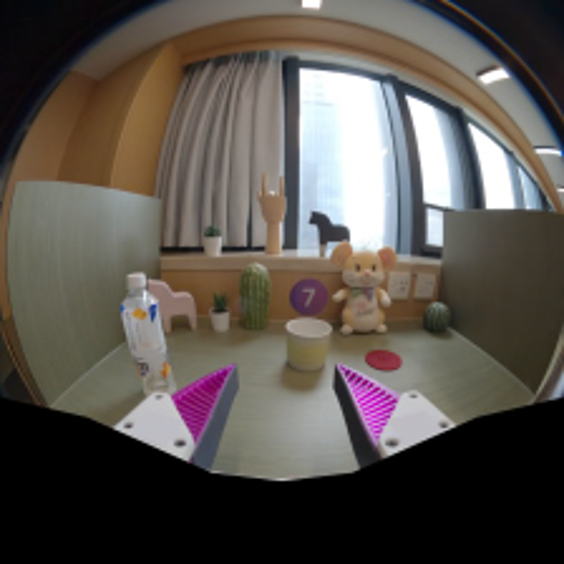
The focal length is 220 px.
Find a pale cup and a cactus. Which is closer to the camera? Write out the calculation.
Pale cup: pixel (308, 346), depth ≈ 40.2 cm
Cactus: pixel (255, 298), depth ≈ 58.7 cm
Depths: 40.2 < 58.7
Answer: pale cup
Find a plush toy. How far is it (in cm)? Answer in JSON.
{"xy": [366, 290], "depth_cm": 57.9}
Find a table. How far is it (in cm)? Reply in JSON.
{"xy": [278, 434], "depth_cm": 25.8}
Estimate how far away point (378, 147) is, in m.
1.159
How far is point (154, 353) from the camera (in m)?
0.276
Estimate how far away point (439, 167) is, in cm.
110.9
